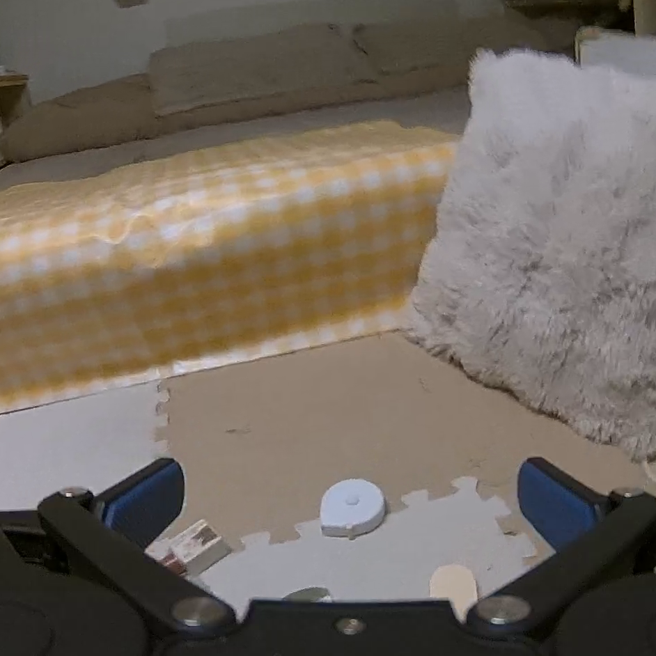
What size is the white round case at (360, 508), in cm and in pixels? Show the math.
Actual span: about 5.5 cm
Edges: (319, 508), (386, 508)
Apparent span = 386 - 319 = 67 px
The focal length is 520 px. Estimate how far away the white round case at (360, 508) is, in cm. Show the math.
Depth = focal length * actual span / apparent span = 520 * 5.5 / 67 = 42.7 cm
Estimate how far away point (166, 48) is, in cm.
159.1
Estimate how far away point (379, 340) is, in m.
0.665
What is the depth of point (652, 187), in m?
0.380
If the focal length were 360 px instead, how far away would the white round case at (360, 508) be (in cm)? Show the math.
Depth = focal length * actual span / apparent span = 360 * 5.5 / 67 = 29.6 cm
